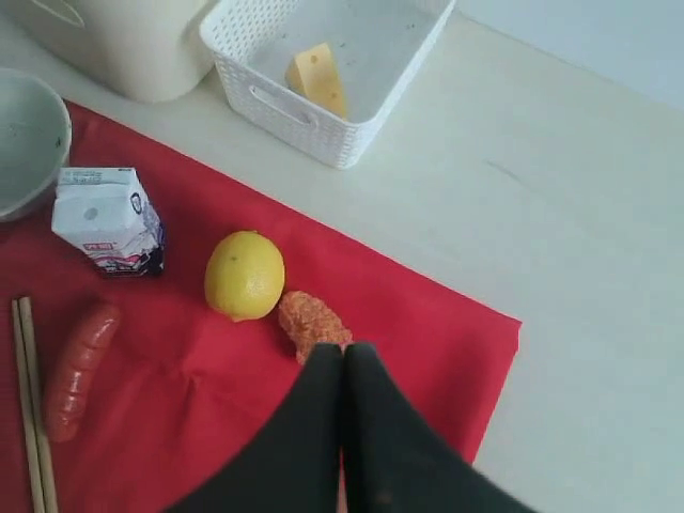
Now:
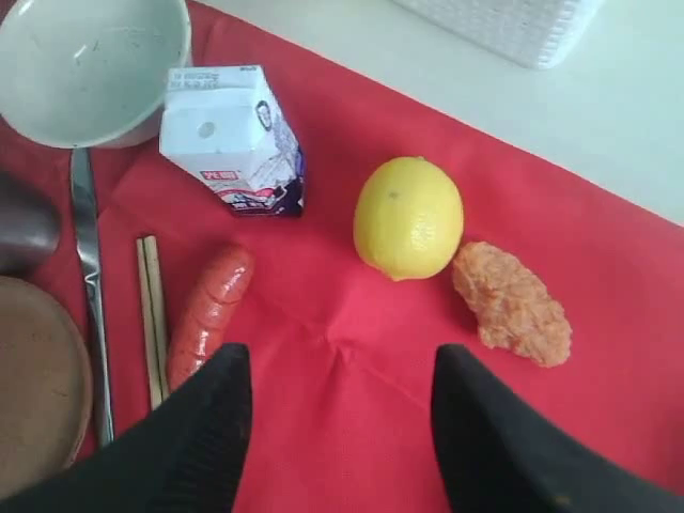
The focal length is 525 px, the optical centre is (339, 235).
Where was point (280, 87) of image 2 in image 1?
[145, 175]
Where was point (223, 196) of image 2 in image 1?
[98, 261]
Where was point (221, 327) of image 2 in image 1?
[92, 368]
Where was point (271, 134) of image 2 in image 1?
[141, 216]
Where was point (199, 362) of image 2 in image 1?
[72, 398]
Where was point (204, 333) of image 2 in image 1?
[77, 374]
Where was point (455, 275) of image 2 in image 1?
[280, 315]
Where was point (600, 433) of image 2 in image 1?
hidden
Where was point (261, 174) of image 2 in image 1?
[131, 245]
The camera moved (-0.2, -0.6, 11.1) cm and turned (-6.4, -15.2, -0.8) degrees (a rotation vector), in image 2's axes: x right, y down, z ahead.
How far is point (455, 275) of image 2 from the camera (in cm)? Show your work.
In image 1: (280, 315)
Lens distortion: small
Without the rotation = (280, 315) rotated by (6.4, 15.2, 0.8) degrees = (419, 256)
Shift in x = 419 − 455 = -36 px
Pixels from centre = 419 − 339 = 80 px
Depth = (focal length × move right − pixels from centre × move ahead) ÷ shift = (525 × (-0.2) − 80 × 11.1) ÷ (-36) = (-105 − 888) ÷ (-36) = -993 ÷ (-36) = 27.6 cm
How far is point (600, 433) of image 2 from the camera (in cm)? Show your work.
In image 1: hidden, so can't triangulate
Depth ≈ 26.5 cm
